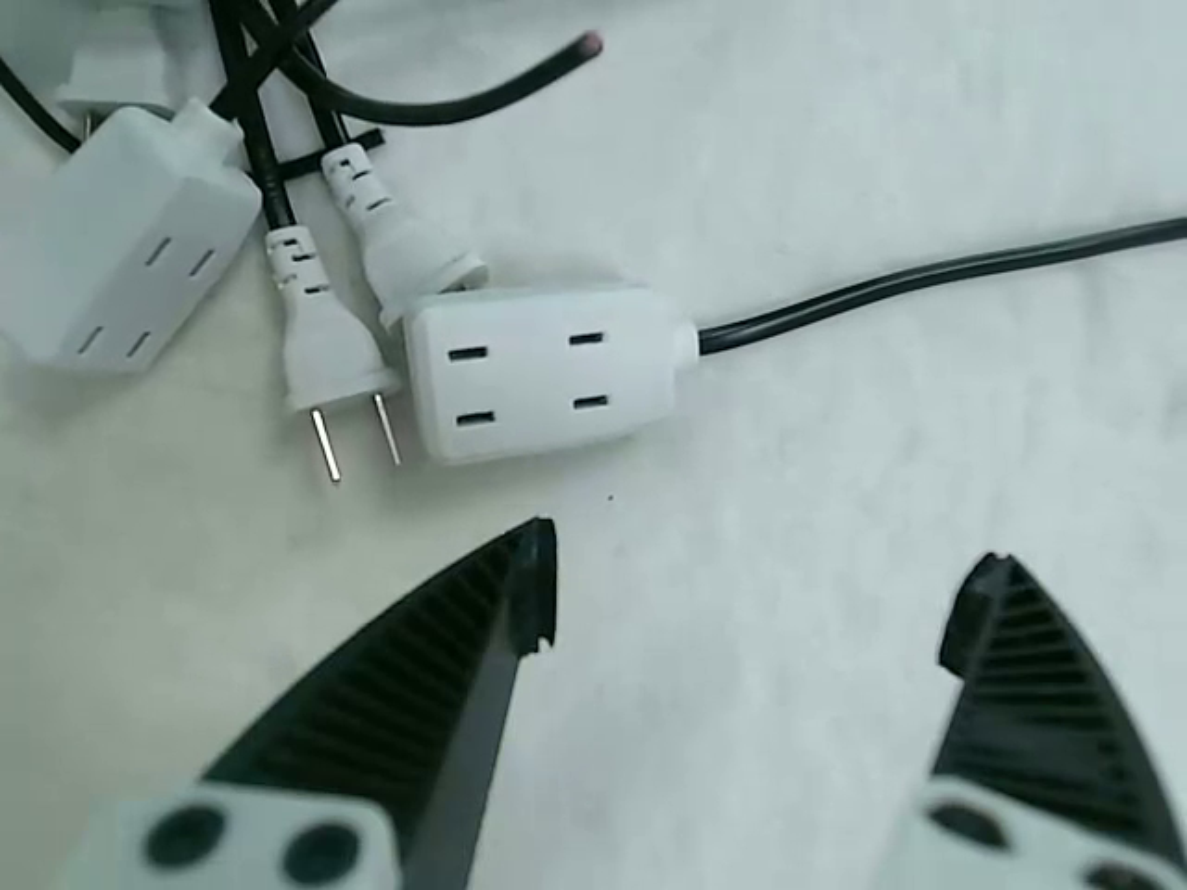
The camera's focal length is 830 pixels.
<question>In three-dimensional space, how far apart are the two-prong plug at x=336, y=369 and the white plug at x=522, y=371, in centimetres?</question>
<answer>4.8 cm</answer>
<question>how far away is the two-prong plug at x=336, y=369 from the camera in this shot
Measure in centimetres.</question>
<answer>17.8 cm</answer>
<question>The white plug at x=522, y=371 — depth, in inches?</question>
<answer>6.1 in</answer>
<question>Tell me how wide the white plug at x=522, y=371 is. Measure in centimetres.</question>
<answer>3.0 cm</answer>
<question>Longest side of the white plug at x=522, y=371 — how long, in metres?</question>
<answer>0.058 m</answer>
